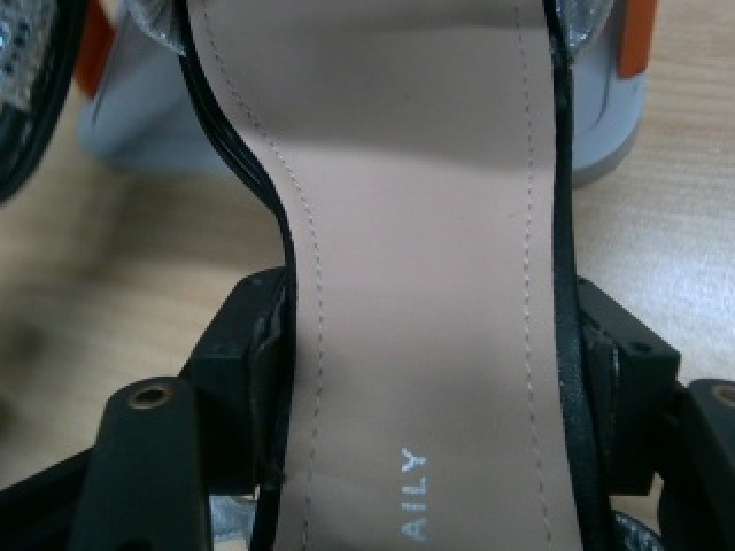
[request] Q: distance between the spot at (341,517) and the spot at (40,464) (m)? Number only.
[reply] 0.205
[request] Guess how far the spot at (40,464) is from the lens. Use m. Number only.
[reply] 0.214
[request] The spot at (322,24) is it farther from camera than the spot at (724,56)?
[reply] No.
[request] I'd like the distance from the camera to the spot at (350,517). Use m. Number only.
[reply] 0.070
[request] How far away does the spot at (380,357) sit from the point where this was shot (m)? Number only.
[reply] 0.077
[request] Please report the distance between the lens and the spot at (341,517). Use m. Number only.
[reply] 0.070
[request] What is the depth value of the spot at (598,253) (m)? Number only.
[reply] 0.146
